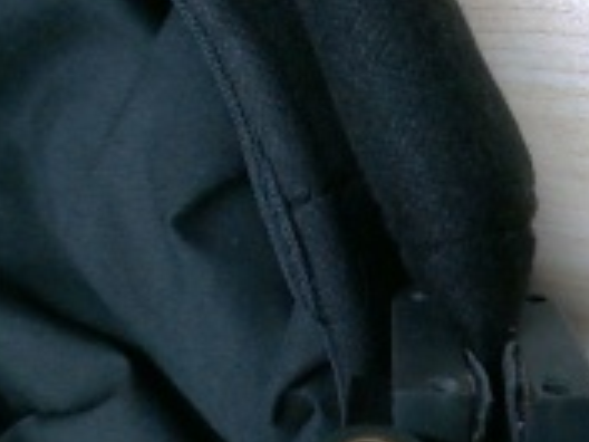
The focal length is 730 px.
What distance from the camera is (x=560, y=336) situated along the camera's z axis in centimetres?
8.6

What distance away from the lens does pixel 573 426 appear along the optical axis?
73mm

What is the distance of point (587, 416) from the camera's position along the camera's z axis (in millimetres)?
72

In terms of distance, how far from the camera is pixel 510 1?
0.409 ft
